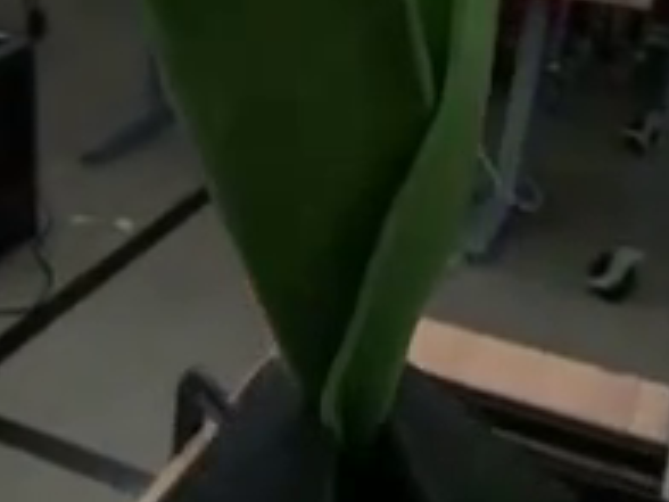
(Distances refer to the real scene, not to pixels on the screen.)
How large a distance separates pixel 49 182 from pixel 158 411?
3.978 feet

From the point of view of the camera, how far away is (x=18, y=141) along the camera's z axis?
2798 mm

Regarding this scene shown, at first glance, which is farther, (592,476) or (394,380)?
(592,476)

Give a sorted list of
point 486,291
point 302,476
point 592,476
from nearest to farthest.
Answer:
point 302,476, point 592,476, point 486,291

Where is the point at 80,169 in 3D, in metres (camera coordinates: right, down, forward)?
(-0.807, -0.259, 3.444)

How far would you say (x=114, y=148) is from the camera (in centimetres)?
361.1

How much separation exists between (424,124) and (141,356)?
98.25 inches

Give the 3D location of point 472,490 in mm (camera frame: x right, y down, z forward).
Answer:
(9, 17, 78)

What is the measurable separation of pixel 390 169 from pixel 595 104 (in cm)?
433.8

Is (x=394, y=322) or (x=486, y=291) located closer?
(x=394, y=322)

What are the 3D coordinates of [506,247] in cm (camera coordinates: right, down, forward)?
(47.4, -1.1, 314.1)

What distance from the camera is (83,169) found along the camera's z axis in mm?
3447

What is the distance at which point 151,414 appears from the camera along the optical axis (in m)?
2.343

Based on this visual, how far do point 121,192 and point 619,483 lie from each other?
105.36 inches

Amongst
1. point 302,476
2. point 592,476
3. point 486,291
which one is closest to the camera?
point 302,476

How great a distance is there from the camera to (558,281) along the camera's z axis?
9.784 feet

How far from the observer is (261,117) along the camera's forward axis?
8.6cm

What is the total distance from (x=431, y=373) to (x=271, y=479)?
0.843 meters

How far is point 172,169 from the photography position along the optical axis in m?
3.511

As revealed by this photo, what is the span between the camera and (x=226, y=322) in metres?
2.706

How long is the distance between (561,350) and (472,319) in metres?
0.228

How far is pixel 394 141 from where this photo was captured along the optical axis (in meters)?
0.088
